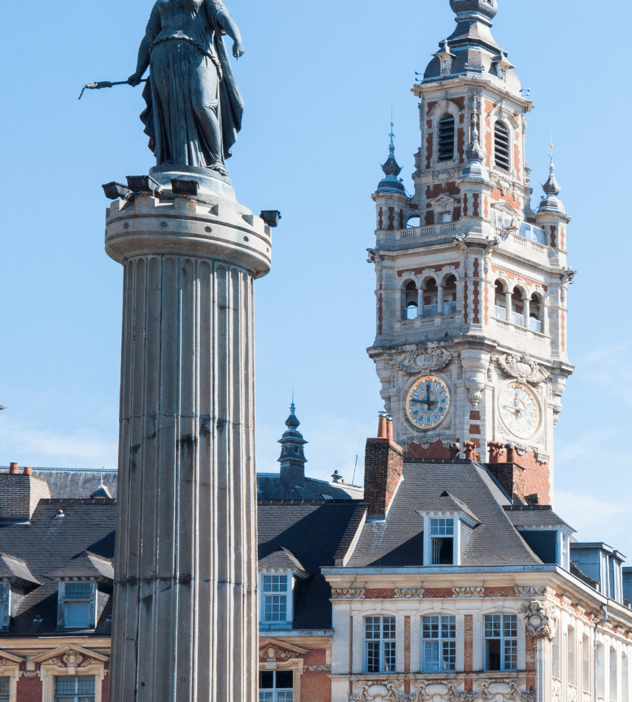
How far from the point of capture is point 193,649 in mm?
18966

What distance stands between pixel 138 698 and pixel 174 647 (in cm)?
58

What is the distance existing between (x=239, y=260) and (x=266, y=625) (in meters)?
29.9

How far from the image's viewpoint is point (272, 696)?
4844 centimetres

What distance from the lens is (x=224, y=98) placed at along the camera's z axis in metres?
20.9

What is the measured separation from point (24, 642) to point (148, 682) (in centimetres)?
3019

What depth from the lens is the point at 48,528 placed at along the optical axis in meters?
52.1

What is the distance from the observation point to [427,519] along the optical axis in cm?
4960

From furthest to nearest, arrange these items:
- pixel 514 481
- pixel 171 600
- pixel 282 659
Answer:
pixel 514 481
pixel 282 659
pixel 171 600

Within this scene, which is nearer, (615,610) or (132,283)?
(132,283)

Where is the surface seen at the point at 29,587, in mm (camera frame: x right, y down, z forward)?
(-7127, 5884, 49844)

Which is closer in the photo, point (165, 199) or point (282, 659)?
point (165, 199)

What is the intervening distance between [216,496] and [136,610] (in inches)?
52.9

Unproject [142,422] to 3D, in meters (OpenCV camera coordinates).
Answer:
(-1.68, 0.70, 19.43)

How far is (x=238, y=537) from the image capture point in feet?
64.2

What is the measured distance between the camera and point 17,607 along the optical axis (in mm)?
49131

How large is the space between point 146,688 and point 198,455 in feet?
7.45

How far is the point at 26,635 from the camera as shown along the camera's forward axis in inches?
1903

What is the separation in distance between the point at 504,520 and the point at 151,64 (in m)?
32.3

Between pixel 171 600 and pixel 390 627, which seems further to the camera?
pixel 390 627

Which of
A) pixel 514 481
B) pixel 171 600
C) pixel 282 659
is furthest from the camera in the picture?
pixel 514 481

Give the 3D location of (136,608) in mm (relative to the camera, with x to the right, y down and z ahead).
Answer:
(-1713, 2455, 19070)

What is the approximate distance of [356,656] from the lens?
160ft
